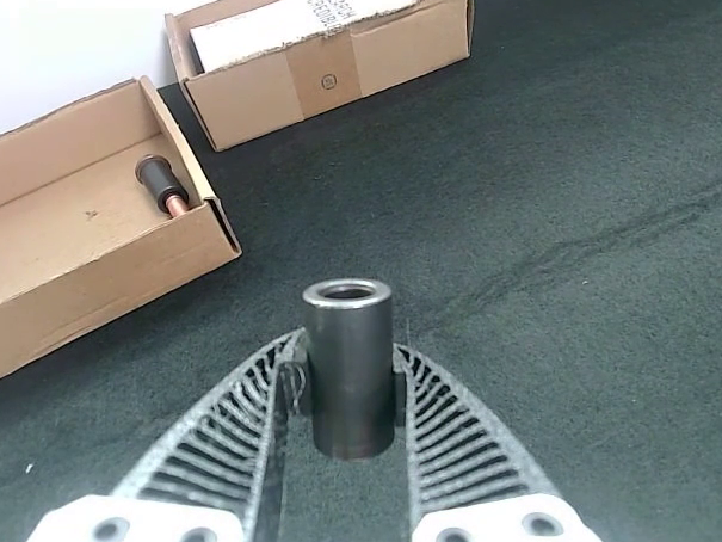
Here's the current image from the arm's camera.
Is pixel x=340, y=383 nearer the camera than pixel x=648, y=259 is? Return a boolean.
True
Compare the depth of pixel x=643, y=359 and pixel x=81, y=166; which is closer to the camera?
Pixel x=643, y=359
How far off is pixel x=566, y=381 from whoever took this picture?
21.2 cm
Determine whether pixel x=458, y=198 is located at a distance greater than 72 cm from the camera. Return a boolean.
False
